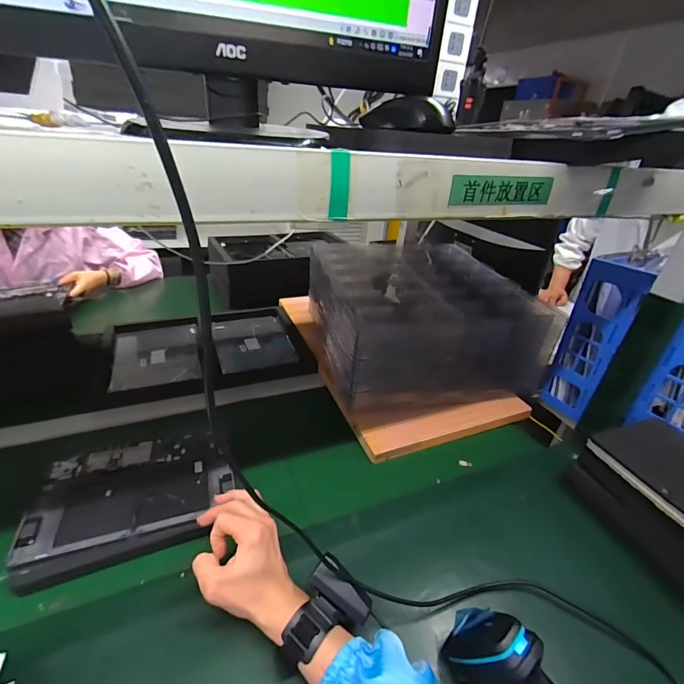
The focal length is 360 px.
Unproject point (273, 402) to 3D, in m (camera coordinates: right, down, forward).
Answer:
(-0.130, 0.113, 0.686)

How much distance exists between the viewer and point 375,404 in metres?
0.675

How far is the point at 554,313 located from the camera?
2.210 ft

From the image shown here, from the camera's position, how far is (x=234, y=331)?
91.2 cm

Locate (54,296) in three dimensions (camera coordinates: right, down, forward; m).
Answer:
(-0.766, -0.122, 0.970)

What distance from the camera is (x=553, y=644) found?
421mm

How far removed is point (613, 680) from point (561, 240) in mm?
1295

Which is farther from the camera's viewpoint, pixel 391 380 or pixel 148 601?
pixel 391 380

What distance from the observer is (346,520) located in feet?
1.670

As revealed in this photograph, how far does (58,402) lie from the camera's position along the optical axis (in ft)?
2.387

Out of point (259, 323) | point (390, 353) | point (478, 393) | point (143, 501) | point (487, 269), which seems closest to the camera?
point (143, 501)

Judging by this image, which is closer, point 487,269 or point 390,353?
point 390,353

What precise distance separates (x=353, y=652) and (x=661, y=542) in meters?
0.424

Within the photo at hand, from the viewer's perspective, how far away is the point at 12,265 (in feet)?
3.483

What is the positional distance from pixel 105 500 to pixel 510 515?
577 millimetres

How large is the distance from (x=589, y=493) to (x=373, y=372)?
0.377 meters

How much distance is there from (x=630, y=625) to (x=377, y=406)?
42.7 cm

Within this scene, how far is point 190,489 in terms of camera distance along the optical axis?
0.514 m

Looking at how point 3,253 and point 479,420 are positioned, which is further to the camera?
point 3,253

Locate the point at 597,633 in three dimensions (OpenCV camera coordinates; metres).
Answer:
(0.297, 0.339, 0.424)

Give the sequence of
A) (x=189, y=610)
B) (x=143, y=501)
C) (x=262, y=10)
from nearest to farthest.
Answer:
(x=262, y=10), (x=189, y=610), (x=143, y=501)

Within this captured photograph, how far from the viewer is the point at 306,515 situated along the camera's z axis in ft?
1.654

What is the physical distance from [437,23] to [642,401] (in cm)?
65.1
